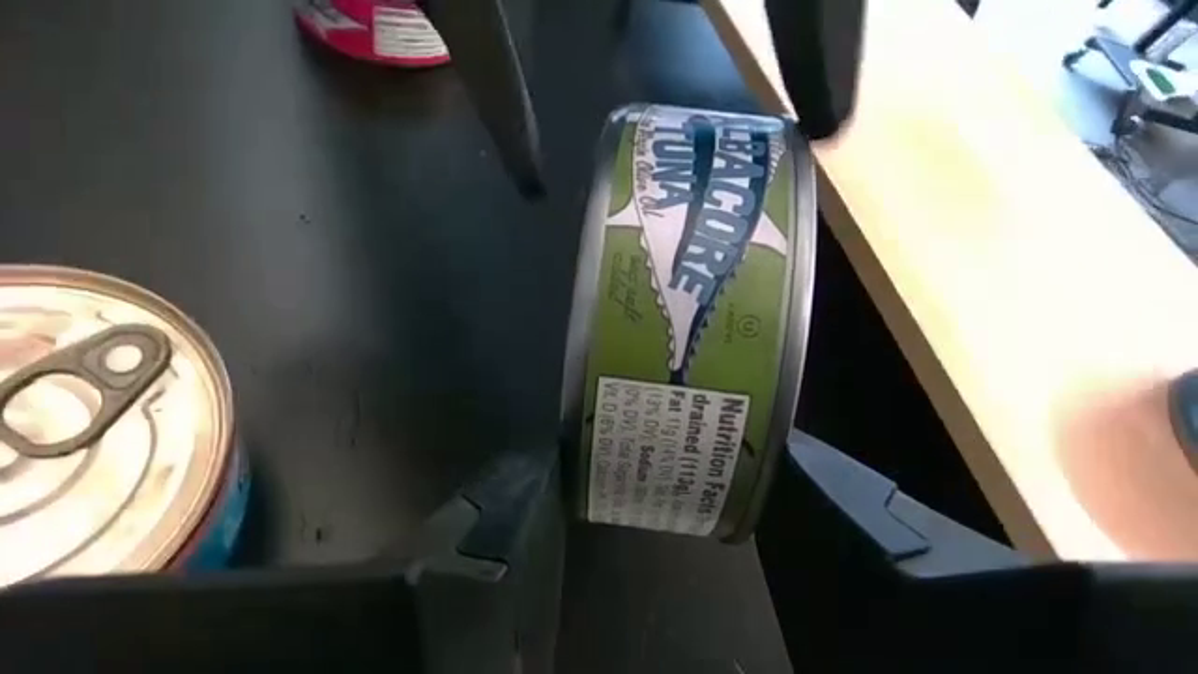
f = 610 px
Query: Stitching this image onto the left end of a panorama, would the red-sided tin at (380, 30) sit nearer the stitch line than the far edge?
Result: no
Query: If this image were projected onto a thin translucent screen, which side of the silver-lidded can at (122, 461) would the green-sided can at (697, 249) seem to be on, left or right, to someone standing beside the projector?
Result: right
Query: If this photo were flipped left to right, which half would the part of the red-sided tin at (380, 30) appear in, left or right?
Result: right
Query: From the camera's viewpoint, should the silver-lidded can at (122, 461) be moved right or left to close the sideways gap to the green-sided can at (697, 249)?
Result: right
